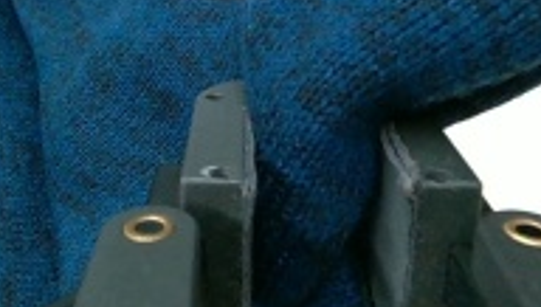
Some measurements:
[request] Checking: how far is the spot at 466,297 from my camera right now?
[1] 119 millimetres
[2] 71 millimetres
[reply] [2]
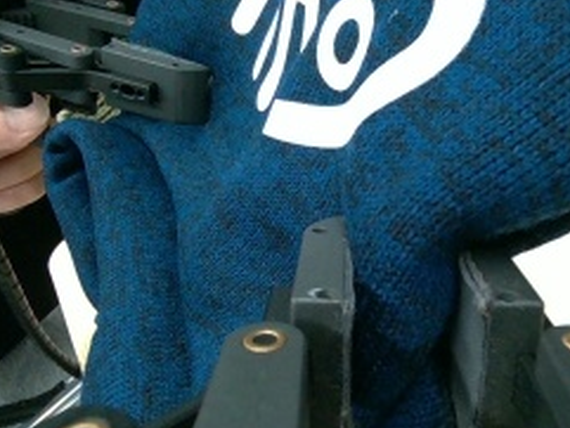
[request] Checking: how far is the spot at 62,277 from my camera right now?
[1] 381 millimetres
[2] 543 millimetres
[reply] [2]
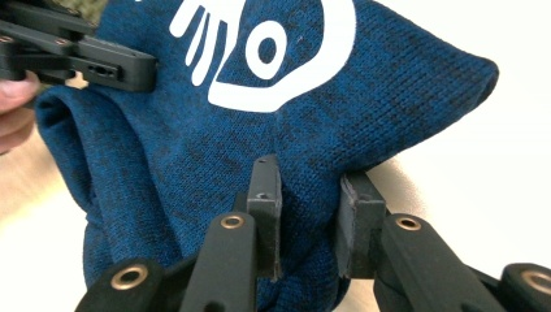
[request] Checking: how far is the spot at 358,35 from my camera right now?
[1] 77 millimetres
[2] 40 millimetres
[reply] [1]
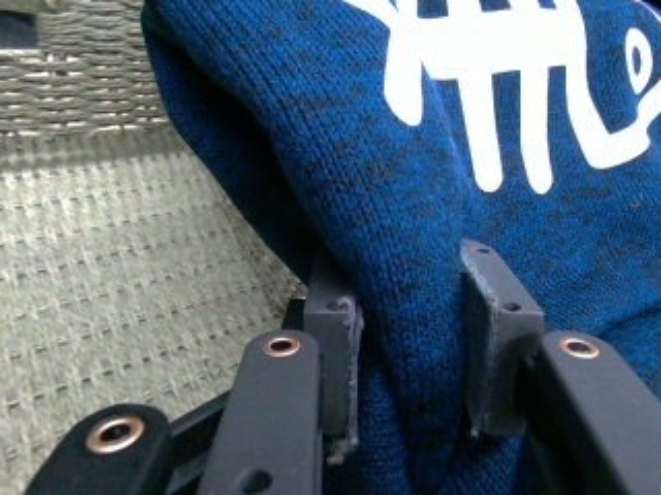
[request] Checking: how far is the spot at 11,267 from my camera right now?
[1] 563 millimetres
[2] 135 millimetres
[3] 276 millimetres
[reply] [3]
